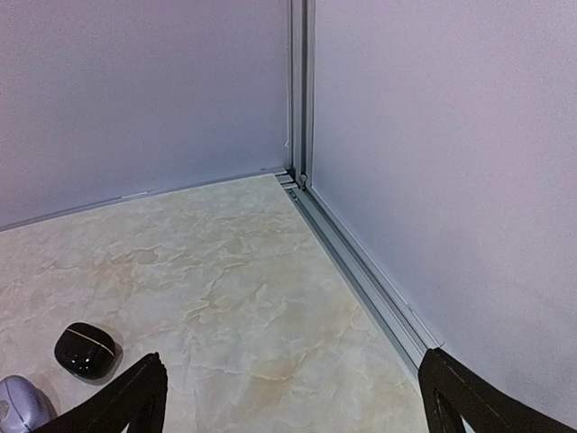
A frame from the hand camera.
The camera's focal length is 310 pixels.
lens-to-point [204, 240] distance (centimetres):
33
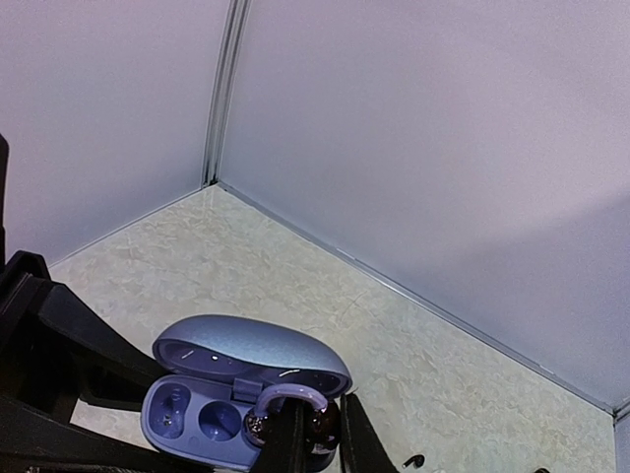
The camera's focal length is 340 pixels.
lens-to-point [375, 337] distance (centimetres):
54
